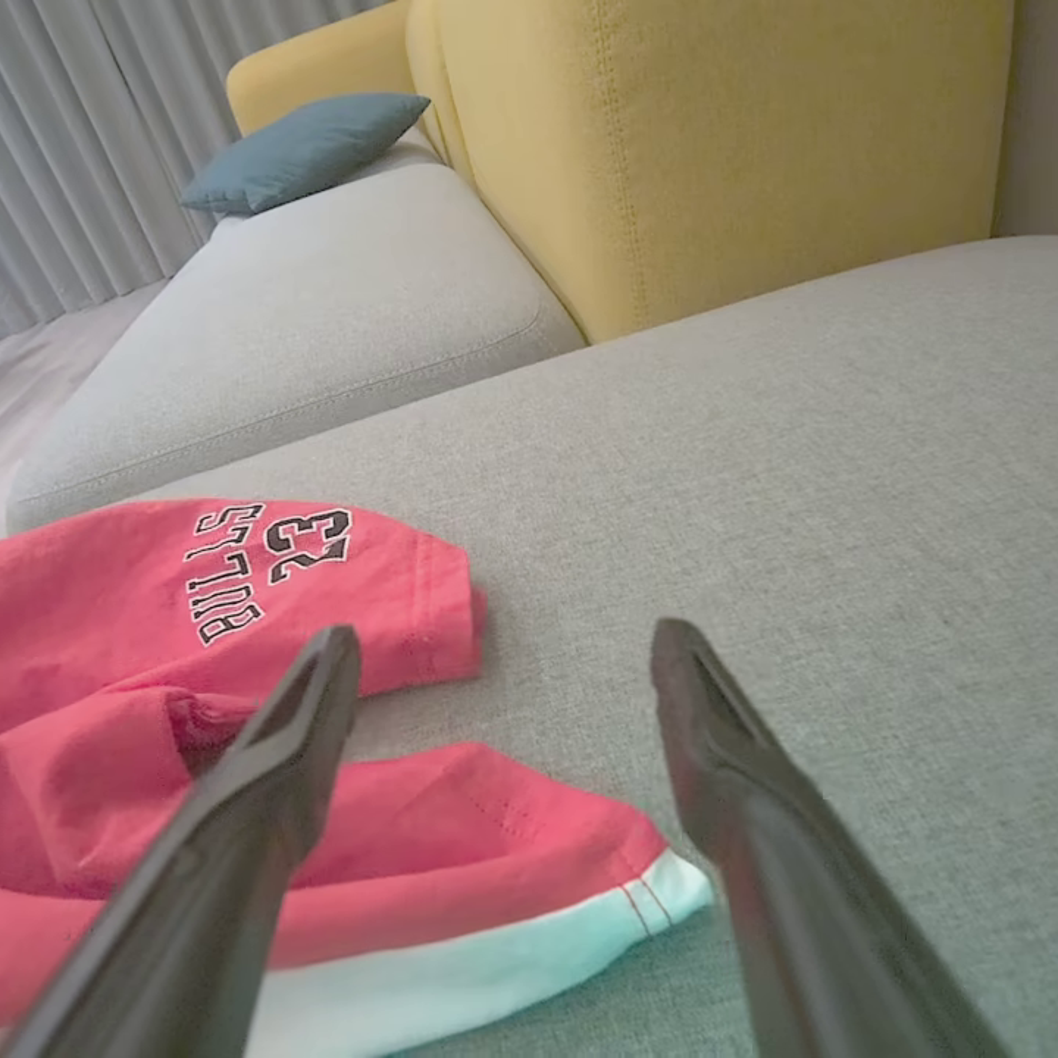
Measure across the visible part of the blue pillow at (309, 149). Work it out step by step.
True size ~ 57.0 cm
Edges: (193, 208), (418, 95)
Apparent size = sqrt((418 - 193)**2 + (208 - 95)**2) = 252 px
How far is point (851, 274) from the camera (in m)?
0.448
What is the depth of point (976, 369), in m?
0.294
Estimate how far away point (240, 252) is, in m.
1.108
